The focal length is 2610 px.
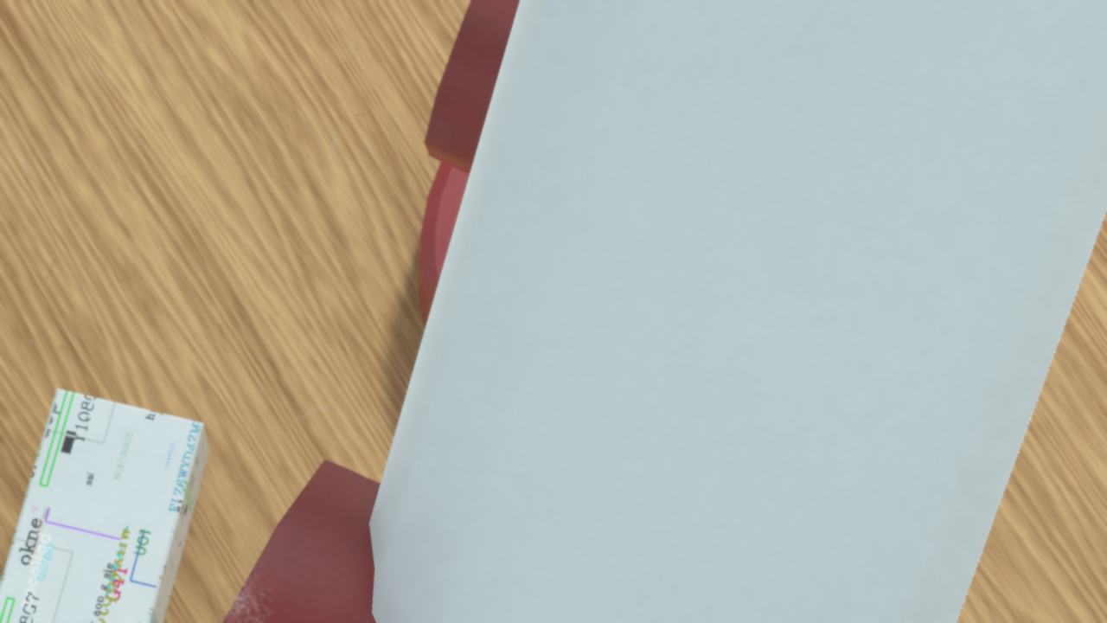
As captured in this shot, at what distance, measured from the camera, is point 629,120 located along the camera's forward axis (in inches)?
11.32

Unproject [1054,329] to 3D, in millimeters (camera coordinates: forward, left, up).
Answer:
(304, -58, -2)

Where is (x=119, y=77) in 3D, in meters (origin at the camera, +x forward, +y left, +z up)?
(0.808, 0.134, 0.072)

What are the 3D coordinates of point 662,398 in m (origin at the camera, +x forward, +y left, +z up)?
(0.290, -0.012, -0.010)

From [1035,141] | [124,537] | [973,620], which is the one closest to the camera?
[1035,141]

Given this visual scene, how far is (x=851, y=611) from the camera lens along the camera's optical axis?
301mm

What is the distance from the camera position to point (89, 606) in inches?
28.50

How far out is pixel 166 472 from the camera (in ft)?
2.415

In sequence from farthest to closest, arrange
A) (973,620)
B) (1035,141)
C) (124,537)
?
1. (973,620)
2. (124,537)
3. (1035,141)

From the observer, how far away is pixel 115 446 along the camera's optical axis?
2.418ft

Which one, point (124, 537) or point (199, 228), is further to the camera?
point (199, 228)

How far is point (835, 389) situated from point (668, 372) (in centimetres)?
1.9

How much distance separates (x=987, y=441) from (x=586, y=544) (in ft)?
0.159

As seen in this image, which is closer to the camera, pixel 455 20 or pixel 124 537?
pixel 124 537

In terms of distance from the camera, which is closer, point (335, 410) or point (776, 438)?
point (776, 438)

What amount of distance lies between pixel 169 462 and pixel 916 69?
0.487 meters

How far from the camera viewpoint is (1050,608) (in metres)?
0.785

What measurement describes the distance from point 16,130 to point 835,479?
0.549 meters

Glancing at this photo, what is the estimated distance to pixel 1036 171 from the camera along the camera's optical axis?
287mm

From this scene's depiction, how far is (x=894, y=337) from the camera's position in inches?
11.34

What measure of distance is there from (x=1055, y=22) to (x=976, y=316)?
0.112ft

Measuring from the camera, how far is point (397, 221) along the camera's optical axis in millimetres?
802

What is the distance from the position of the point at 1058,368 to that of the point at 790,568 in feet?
1.733
